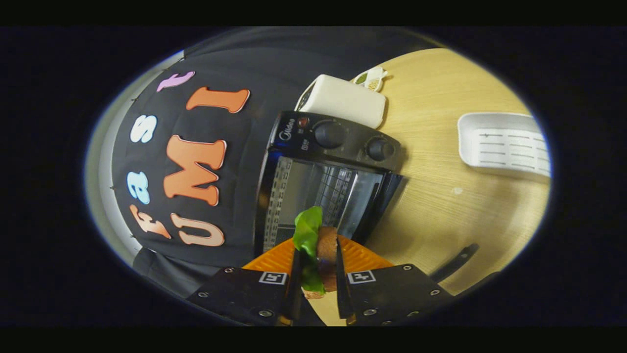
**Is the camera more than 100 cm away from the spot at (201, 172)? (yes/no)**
no

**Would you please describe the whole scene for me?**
A fisheye view shows a gripper's black jaws near a green leafy item and a brownish item, in front of a black countertop oven. A white appliance-like object stands behind the oven, and a white slotted tray lies to the right on a light wood-look surface. On the left, colourful letters are arranged on black fabric.

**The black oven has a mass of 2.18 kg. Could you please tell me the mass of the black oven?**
2.18 kg

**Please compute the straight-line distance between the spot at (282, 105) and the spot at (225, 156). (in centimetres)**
That's roughly 28.5 cm.

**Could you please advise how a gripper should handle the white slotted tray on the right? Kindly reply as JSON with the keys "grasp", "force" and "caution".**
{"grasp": "pinch one rim of the tray", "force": "light to moderate", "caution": "keep it level and avoid bending the rim"}

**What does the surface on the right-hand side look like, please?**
Light wood-look tabletop

